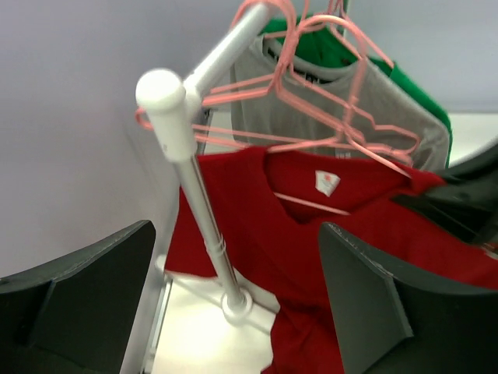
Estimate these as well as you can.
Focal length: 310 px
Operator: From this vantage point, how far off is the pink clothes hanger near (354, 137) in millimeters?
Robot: Approx. 494 mm.
